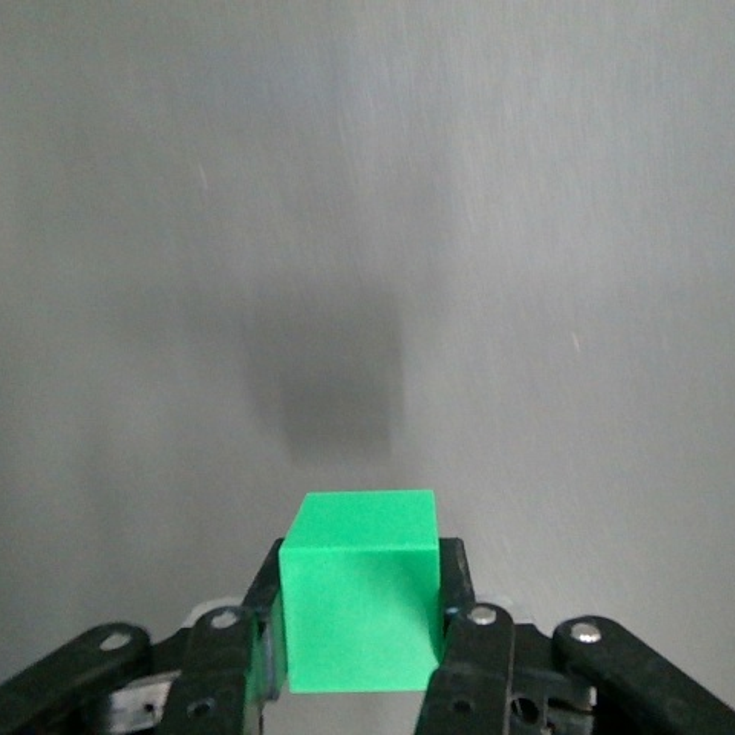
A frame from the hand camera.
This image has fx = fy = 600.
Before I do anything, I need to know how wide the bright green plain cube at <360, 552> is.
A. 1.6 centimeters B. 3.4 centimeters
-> B
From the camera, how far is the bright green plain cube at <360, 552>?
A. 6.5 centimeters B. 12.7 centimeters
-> B
